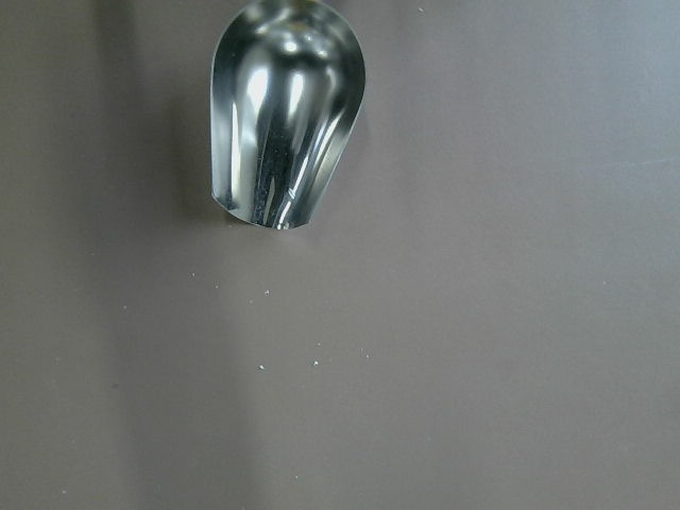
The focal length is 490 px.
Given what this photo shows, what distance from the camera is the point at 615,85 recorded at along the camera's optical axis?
0.356 m

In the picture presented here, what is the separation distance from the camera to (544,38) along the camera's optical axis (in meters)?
0.351

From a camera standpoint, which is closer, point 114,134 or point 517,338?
point 114,134

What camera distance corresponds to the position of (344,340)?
360mm

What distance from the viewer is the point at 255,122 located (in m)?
0.321

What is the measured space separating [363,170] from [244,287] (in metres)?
0.120

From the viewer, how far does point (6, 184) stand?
343 mm

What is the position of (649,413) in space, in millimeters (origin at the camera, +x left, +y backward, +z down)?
(-236, -374, 123)

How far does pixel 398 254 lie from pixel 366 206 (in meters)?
0.042

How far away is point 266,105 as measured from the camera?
0.321 m

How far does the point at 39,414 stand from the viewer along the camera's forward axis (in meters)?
0.355

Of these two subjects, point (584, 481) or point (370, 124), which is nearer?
point (370, 124)

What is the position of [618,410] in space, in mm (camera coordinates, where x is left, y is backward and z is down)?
(-211, -373, 120)

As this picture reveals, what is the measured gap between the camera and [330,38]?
0.310 m

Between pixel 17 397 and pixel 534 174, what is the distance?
1.339 feet

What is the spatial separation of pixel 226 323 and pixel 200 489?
0.414ft

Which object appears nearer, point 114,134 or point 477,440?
point 114,134

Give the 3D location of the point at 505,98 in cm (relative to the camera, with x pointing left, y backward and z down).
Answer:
(-11.8, -35.3, -11.2)

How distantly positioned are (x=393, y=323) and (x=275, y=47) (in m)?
0.206

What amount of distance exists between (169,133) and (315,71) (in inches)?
4.39

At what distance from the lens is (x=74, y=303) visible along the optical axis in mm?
350
